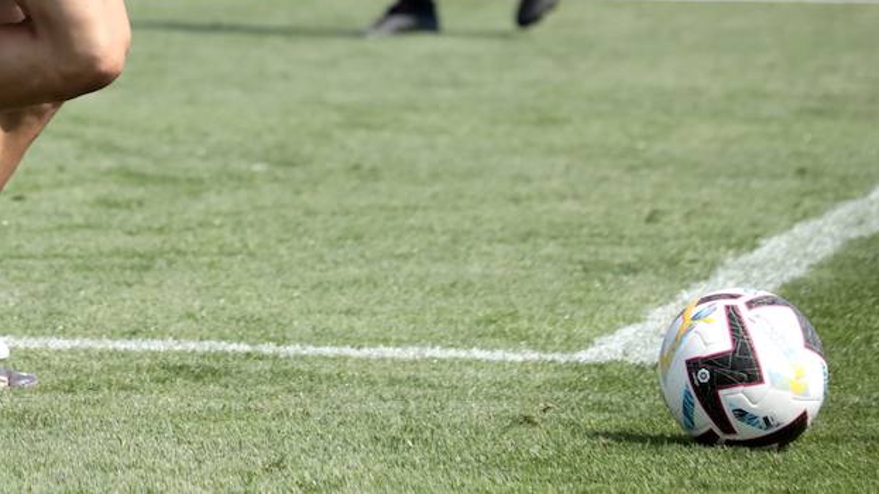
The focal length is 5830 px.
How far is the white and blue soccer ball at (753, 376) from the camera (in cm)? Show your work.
Edge pixels: (657, 367), (827, 367)
Actual span ~ 25.7 cm
Span in pixels = 827 - 657 = 170 px
Depth = focal length * actual span / span in pixels = 5830 * 25.7 / 170 = 881.4 cm
